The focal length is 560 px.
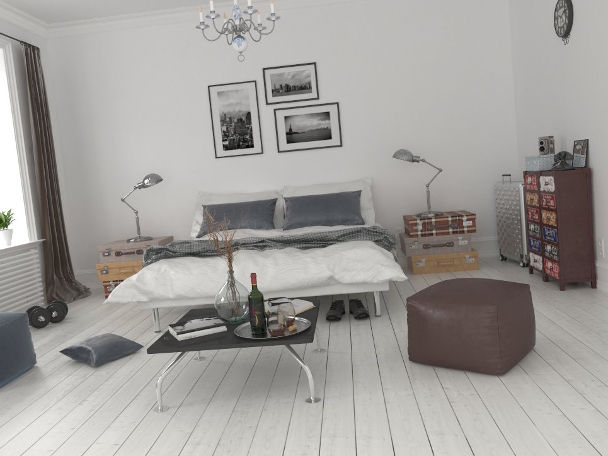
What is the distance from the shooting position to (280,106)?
618cm

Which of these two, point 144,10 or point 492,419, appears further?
point 144,10

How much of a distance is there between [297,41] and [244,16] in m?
0.65

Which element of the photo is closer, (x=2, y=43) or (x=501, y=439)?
(x=501, y=439)

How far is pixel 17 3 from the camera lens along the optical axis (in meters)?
5.45

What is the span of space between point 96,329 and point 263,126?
2874mm

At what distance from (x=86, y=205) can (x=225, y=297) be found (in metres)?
4.10

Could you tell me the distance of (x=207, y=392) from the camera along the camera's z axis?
293 cm

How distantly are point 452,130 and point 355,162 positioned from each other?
1.11 metres

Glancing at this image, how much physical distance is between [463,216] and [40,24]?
16.3 feet

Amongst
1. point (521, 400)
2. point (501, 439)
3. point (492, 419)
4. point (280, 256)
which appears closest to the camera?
point (501, 439)

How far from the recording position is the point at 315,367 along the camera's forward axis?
316 cm

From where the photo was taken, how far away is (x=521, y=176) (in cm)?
601

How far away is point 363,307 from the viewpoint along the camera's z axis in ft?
13.5

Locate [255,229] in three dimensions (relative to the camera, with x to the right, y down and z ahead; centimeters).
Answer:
(-49, 2, 564)

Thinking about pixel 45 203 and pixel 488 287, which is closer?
pixel 488 287

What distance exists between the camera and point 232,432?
2441 millimetres

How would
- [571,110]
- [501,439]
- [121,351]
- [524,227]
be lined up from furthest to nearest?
1. [524,227]
2. [571,110]
3. [121,351]
4. [501,439]

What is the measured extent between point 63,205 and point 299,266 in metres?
3.67

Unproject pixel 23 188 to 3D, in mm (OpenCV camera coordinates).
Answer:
(-2849, -407, 5640)

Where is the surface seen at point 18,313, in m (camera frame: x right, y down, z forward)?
(-1.84, 0.55, 3.59)

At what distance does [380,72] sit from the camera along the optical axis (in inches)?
239

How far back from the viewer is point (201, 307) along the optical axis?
4.99 metres
